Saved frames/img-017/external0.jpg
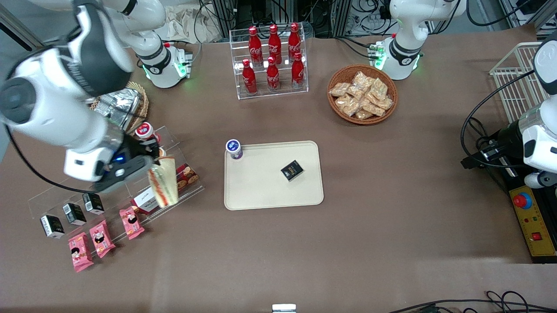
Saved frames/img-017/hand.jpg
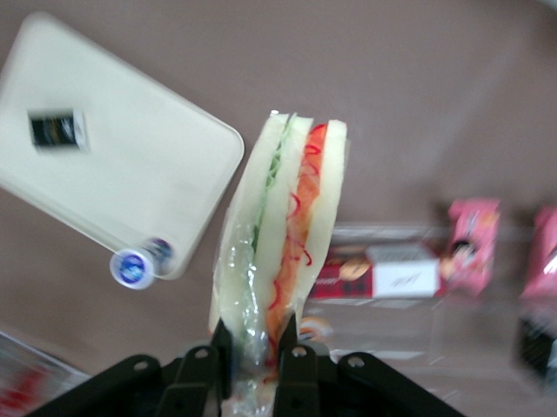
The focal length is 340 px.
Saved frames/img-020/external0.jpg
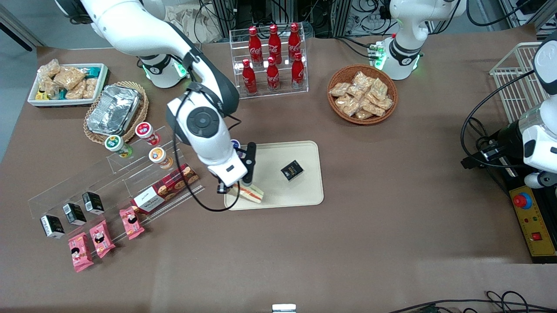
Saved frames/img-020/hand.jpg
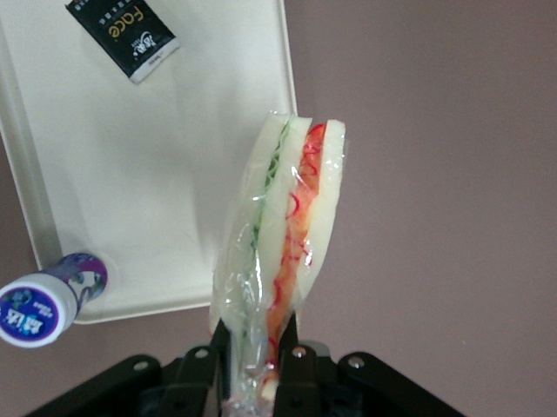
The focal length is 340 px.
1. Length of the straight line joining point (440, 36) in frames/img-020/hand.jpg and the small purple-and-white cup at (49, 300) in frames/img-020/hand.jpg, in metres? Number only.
0.419
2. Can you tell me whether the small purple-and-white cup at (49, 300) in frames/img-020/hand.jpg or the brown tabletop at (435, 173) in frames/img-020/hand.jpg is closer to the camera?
small purple-and-white cup
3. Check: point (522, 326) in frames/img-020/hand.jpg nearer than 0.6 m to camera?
yes
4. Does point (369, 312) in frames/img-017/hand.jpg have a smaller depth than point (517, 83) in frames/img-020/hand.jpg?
no
